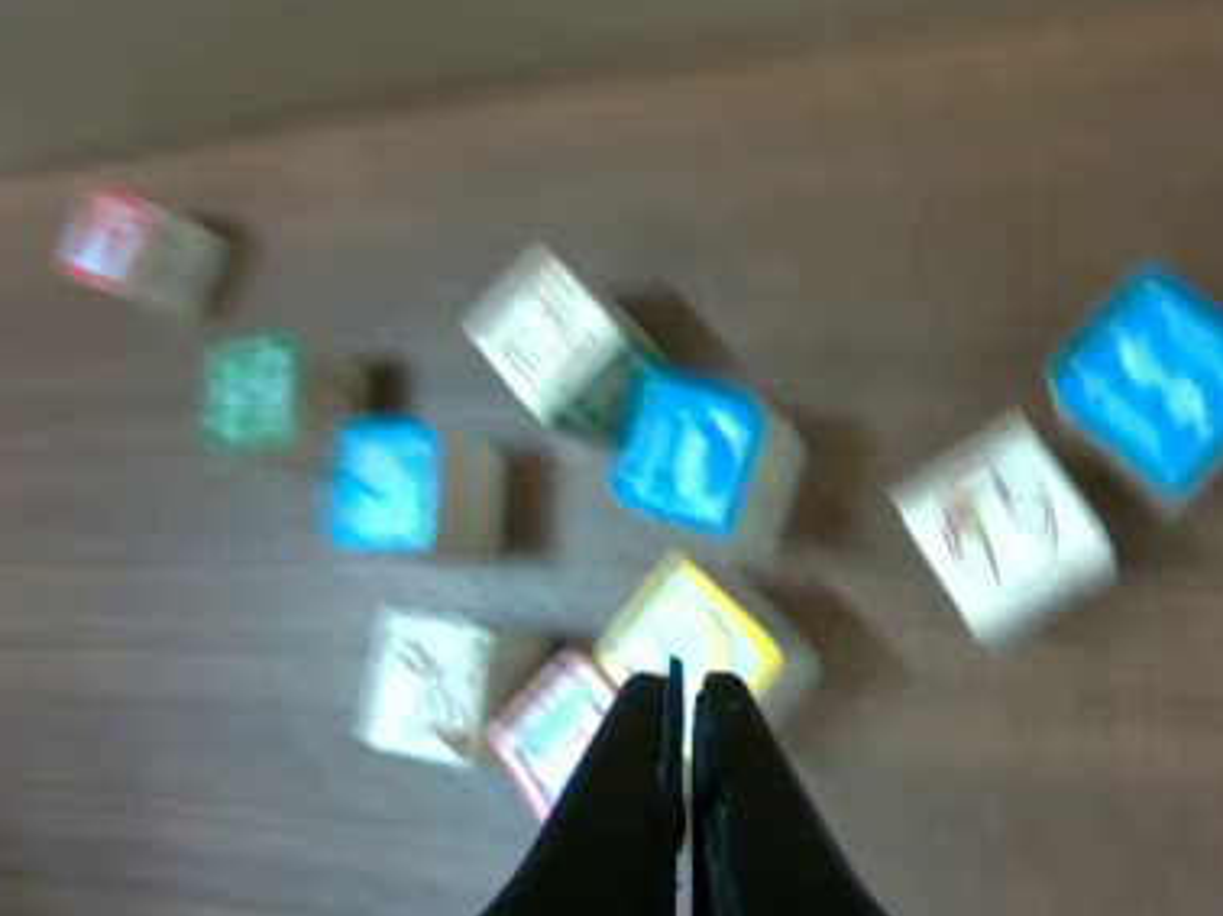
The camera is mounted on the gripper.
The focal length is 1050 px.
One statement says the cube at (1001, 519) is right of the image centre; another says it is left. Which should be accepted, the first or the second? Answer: the first
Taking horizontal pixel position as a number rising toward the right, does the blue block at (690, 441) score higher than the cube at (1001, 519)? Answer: no
